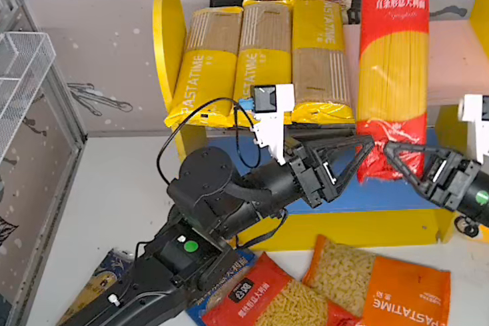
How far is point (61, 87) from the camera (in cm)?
116.1
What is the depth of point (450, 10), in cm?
103.1
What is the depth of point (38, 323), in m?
0.924
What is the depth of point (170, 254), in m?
0.526
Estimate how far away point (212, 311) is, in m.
0.864
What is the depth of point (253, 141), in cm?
56.1
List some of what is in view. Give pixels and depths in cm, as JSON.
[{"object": "white wire mesh basket", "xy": [4, 85], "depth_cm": 90.1}]
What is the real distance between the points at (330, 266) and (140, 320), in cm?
52.1
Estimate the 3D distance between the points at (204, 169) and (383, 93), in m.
0.247
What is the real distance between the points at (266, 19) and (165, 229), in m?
0.420
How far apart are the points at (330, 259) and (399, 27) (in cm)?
50.5
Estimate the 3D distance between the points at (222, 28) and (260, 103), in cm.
31.0
